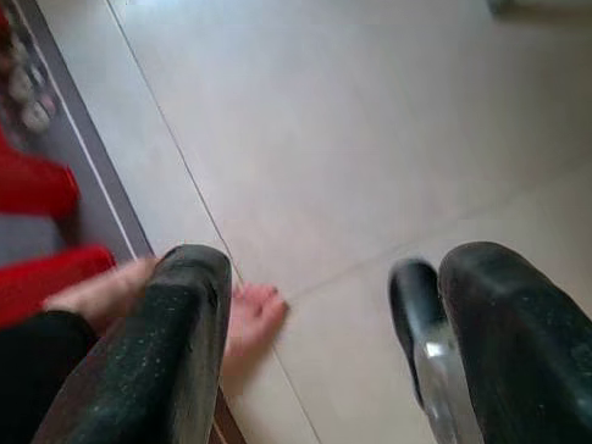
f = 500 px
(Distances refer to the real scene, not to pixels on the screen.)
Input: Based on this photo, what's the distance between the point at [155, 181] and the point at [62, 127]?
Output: 17.2 cm.
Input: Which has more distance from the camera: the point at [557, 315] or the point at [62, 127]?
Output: The point at [62, 127].
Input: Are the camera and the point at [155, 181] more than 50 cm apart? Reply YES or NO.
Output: YES.
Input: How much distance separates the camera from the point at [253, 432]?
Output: 67.3 cm.
